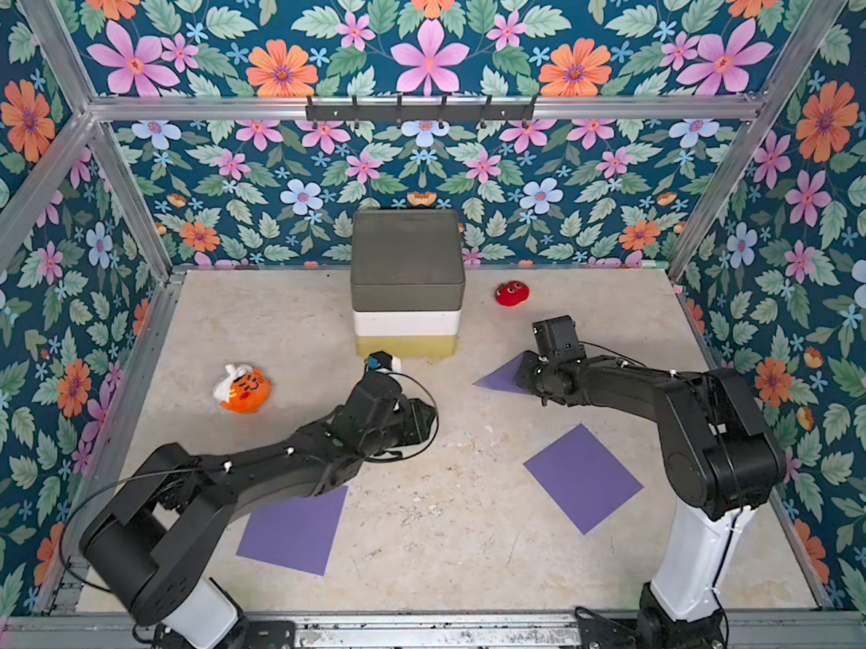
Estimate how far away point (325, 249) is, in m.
1.23
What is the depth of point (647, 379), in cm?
62.4
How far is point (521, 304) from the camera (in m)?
1.15
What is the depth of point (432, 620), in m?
0.78
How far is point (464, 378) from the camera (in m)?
1.07
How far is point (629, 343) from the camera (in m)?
1.08
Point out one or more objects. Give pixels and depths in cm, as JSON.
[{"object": "small red toy", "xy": [510, 294], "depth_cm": 113.8}]
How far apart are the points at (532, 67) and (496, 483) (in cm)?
71.2
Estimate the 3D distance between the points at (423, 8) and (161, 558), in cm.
82.3
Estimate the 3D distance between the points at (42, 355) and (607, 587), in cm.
96.2
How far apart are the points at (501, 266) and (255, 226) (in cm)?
57.0
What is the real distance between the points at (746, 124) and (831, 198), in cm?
21.8
